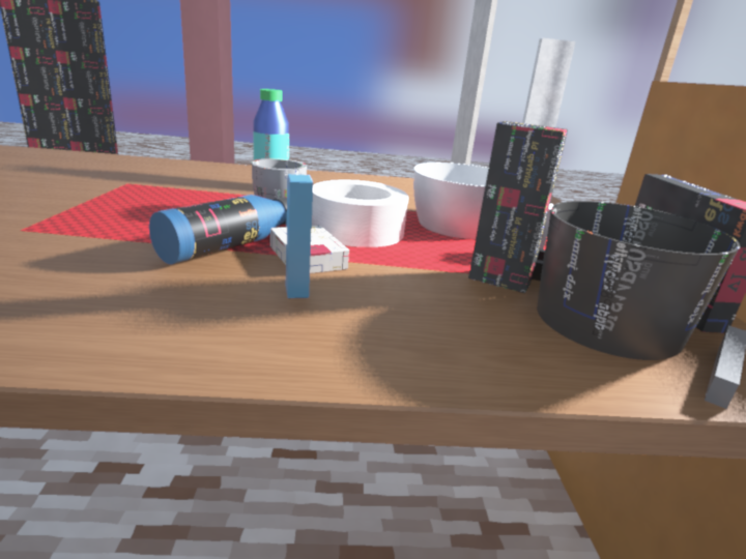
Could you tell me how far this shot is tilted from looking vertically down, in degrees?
66°
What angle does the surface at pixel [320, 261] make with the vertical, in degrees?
0°
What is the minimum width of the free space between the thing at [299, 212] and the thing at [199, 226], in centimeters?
8.4 centimetres
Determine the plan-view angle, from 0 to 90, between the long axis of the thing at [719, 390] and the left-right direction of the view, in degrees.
51°
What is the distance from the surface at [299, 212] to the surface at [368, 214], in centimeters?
15.4 centimetres
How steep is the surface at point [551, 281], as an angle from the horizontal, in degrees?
85°
